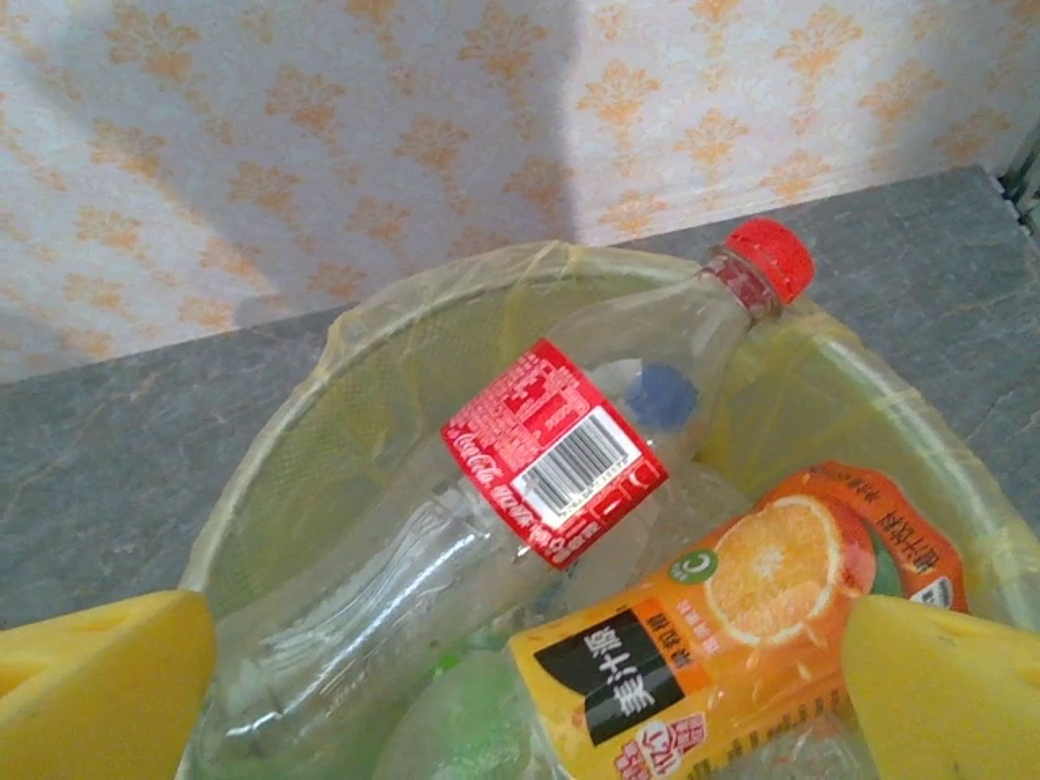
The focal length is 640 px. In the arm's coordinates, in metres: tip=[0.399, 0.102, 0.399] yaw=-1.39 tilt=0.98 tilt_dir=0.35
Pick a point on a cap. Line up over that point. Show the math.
Cap: at (771, 247)
Spot straight below the gripper: (608, 671)
Offset right in the picture: about 0.060 m
Offset up in the picture: about 0.119 m
Picture right, in the arm's axes = (cos(yaw), sin(yaw)) = (cos(-1.39), sin(-1.39)) = (0.180, -0.984)
Picture up, in the arm's axes = (-sin(yaw), cos(yaw)) = (0.984, 0.180)
Move = offset right * picture right + offset up * picture up = 0.060 * (0.180, -0.984) + 0.119 * (0.984, 0.180) = (0.128, -0.038) m
New position = tip + move = (0.399, 0.102) + (0.128, -0.038) = (0.527, 0.064) m
Length of the move = sqrt(0.128^2 + (-0.038)^2) = 0.134 m
Lined up already (within 0.02 m)? 0.134 >= 0.02, so no
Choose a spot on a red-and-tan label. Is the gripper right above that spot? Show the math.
Red-and-tan label: at (543, 446)
Spot straight below the gripper: (608, 671)
Offset right in the picture: about -0.013 m
Offset up in the picture: about 0.057 m
Picture right, in the arm's axes = (cos(yaw), sin(yaw)) = (cos(-1.39), sin(-1.39)) = (0.180, -0.984)
Picture up, in the arm's axes = (-sin(yaw), cos(yaw)) = (0.984, 0.180)
Move = offset right * picture right + offset up * picture up = -0.013 * (0.180, -0.984) + 0.057 * (0.984, 0.180) = (0.054, 0.023) m
New position = tip + move = (0.399, 0.102) + (0.054, 0.023) = (0.453, 0.125) m
Length of the move = sqrt(0.054^2 + 0.023^2) = 0.059 m
Lined up (within 0.02 m)? 0.059 >= 0.02, so no
